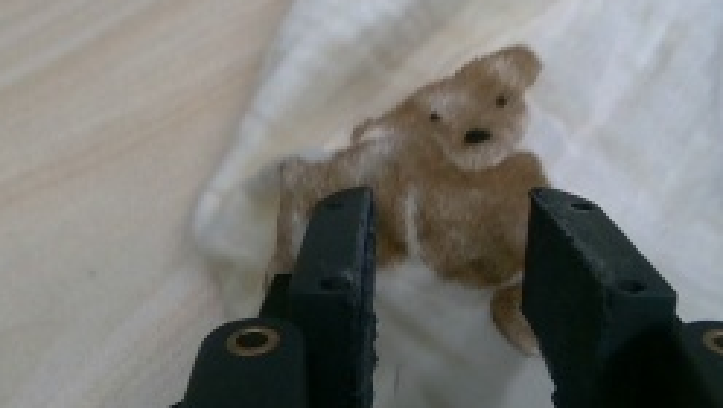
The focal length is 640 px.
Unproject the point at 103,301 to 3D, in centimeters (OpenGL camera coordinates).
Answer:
(-4.9, -1.9, -12.4)

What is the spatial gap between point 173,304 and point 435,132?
0.060m

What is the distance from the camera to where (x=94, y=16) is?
15.5 centimetres

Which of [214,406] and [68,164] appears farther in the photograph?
[68,164]

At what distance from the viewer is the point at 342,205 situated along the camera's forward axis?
0.314 feet

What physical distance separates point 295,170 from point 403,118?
0.92 inches

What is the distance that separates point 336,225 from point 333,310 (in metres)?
0.018

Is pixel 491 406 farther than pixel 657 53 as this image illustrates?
No

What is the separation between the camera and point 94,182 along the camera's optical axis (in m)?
0.135

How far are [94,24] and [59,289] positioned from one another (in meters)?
0.067

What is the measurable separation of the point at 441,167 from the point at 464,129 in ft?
0.036

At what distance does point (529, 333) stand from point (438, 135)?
0.132 feet

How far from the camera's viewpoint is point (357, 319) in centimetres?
7.6

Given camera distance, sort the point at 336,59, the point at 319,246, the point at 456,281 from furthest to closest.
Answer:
the point at 336,59 > the point at 456,281 > the point at 319,246

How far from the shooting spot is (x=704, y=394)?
0.060 m

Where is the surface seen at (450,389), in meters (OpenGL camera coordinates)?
(0.016, -0.034, -0.114)

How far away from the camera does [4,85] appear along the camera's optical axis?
146mm

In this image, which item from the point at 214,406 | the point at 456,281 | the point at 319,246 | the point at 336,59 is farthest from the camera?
the point at 336,59

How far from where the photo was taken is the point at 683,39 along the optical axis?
0.155 meters

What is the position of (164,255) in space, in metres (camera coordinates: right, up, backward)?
(-0.039, -0.010, -0.128)

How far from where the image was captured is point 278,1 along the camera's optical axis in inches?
6.24

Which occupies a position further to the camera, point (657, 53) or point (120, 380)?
point (657, 53)

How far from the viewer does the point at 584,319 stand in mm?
77
